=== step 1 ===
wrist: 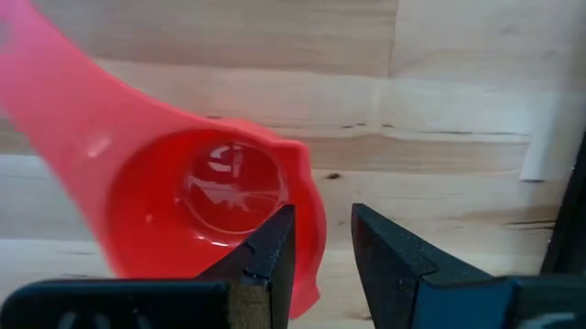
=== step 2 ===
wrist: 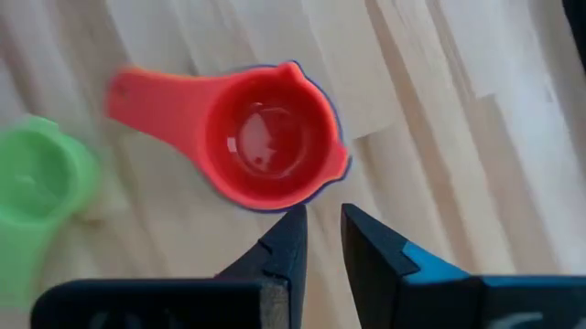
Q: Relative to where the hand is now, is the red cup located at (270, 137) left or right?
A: Left.
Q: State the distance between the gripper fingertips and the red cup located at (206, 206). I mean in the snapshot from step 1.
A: 0.060 m.
